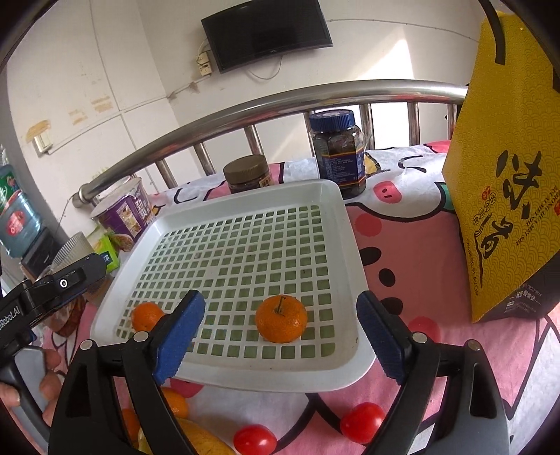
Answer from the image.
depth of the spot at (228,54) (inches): 38.3
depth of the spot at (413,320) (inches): 5.8
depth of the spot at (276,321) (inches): 5.6
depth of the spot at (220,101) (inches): 50.0
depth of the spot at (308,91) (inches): 15.3
